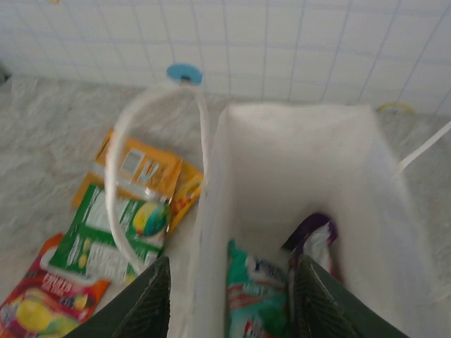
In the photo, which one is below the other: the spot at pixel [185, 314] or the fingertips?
the spot at pixel [185, 314]
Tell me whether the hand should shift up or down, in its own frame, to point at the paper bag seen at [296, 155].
down
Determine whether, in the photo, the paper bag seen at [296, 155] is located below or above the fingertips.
above
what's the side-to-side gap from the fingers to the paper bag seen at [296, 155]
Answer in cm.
6.3 cm to the right
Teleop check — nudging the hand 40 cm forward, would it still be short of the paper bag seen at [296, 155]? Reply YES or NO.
NO
